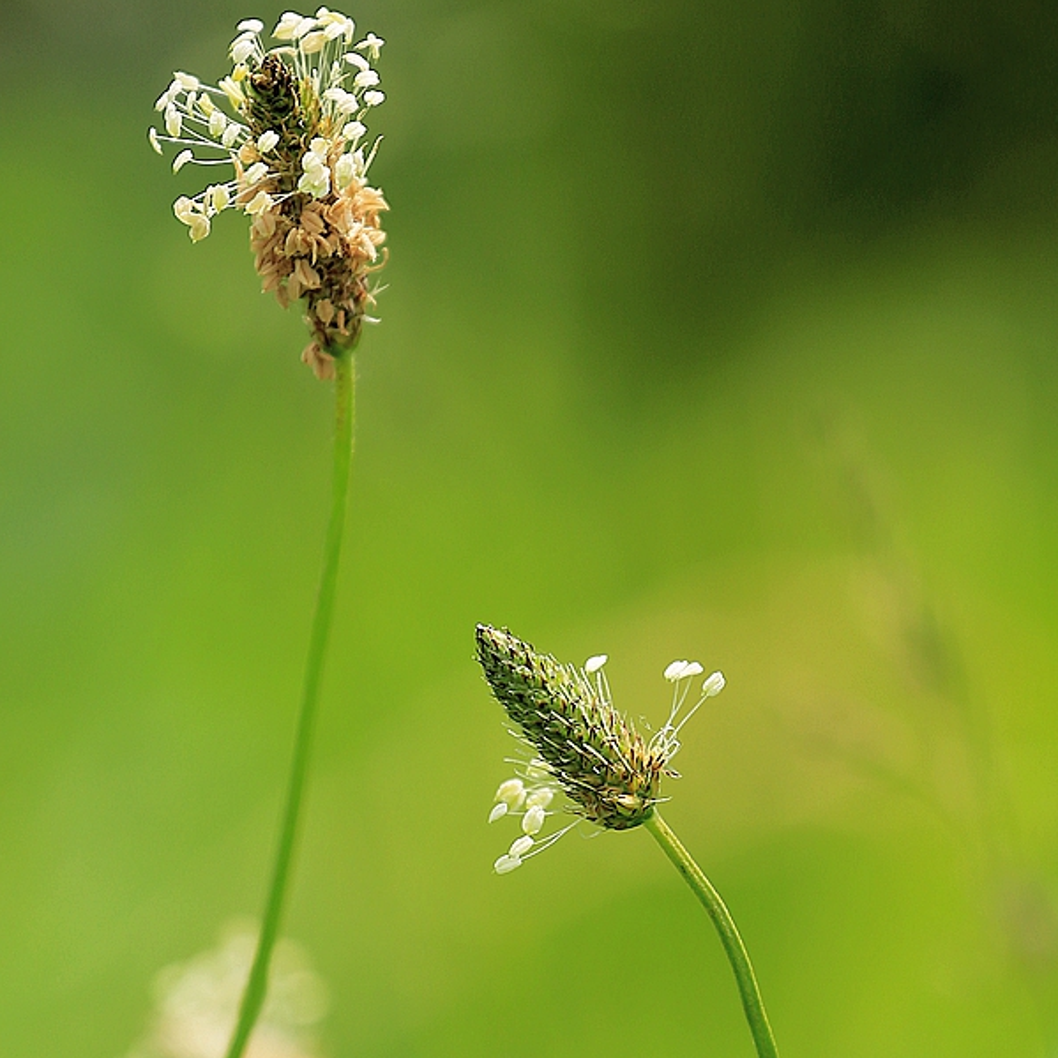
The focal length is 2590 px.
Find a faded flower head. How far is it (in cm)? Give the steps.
Pixel: (290, 165)
Endpoints: (255, 18), (329, 371)
Size in pixels = √((329 - 255)² + (371 - 18)²) = 361 px
Actual size ≈ 2.2 cm
Distance = focal length · actual size / size in pixels = 2590 · 2.2 / 361 = 15.8 cm
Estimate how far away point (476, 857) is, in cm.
38.4
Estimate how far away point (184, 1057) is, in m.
0.208
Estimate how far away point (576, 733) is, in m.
0.145
